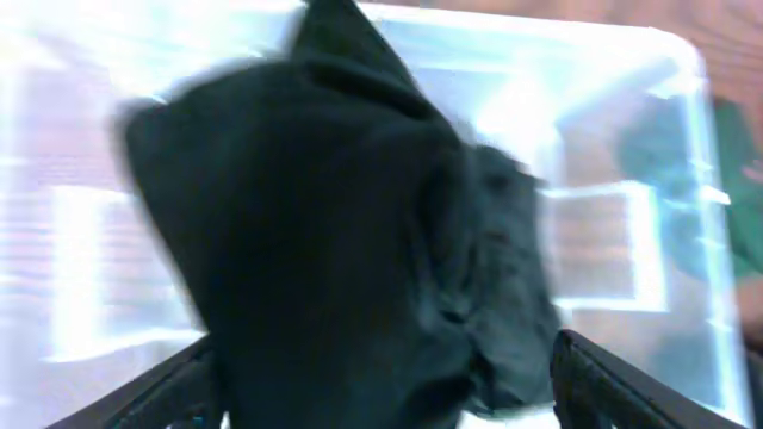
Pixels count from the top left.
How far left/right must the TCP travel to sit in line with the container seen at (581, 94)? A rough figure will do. Right: 16 cm.
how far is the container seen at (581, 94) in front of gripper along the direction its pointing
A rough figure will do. 25 cm.
